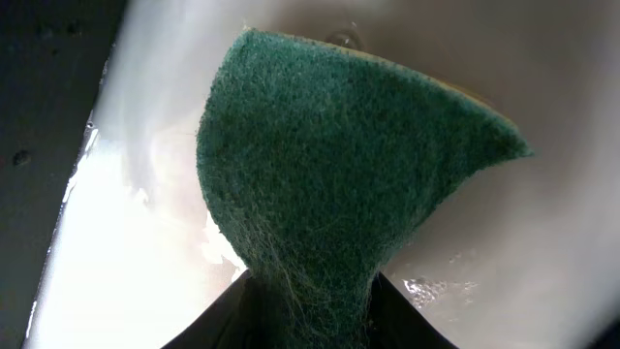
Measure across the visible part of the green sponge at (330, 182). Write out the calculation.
True size ≈ 5.2 cm
Edges: (213, 81), (402, 244)
Apparent size = √((402 - 213)² + (244 - 81)²) = 250 px
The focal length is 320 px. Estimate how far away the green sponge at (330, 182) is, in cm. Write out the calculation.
Depth = focal length × true size / apparent size = 320 × 5.2 / 250 = 6.7 cm
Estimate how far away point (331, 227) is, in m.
0.064
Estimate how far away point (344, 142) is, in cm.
6.1
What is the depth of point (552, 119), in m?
0.082
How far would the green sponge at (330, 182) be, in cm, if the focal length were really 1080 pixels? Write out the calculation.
Depth = focal length × true size / apparent size = 1080 × 5.2 / 250 = 22.5 cm
